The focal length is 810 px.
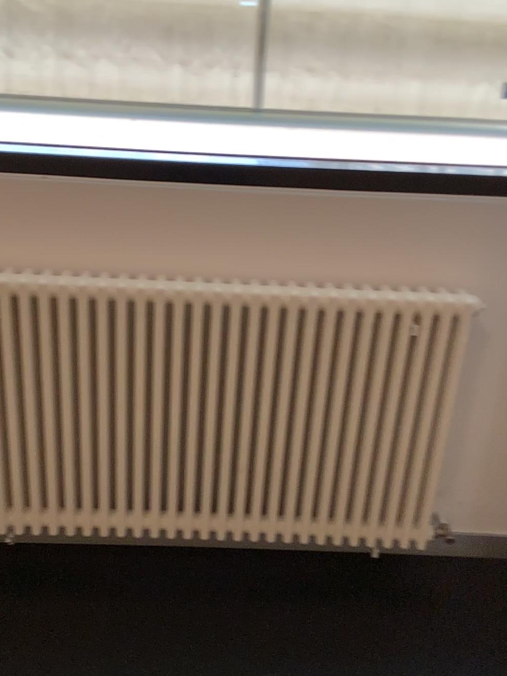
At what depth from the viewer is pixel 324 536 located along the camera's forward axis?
231 centimetres

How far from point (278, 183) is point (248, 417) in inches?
24.5

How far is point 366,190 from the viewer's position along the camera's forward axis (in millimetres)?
1988

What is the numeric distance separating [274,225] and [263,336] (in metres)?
0.28

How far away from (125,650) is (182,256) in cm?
98

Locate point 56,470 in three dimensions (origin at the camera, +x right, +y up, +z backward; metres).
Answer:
(-0.53, -0.35, -2.14)

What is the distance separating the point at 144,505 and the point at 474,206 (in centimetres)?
117

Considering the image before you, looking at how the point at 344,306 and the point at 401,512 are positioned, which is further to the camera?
the point at 401,512

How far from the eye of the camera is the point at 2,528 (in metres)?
2.19

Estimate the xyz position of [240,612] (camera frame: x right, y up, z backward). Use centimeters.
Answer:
(-3, -73, -213)

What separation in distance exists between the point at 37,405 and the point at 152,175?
66 centimetres

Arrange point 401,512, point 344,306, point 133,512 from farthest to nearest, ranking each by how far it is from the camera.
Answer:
point 401,512 → point 133,512 → point 344,306

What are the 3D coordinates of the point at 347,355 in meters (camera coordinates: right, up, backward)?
(0.24, -0.05, -2.11)

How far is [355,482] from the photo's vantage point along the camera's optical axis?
2.27 m

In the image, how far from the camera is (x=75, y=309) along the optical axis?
6.51 feet

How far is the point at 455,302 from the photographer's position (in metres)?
2.08

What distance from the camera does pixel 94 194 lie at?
6.35ft

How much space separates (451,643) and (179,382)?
972 millimetres

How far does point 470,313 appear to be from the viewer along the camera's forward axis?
2.14 metres

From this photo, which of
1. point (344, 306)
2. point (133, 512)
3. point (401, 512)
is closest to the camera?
point (344, 306)

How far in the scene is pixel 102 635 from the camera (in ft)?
6.61
